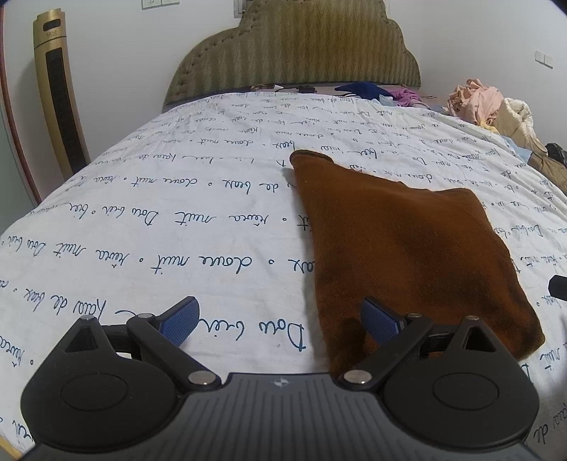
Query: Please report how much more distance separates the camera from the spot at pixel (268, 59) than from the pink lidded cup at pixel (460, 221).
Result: I can't find the pink lidded cup in this picture.
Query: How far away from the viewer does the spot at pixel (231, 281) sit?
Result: 21.7cm.
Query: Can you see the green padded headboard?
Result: Yes.
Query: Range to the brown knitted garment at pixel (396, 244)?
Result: 20.5cm.
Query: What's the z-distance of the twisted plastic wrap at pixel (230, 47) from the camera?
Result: This image doesn't seem to have a twisted plastic wrap in it.
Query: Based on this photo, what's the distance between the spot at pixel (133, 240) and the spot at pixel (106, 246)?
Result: 3.2cm.
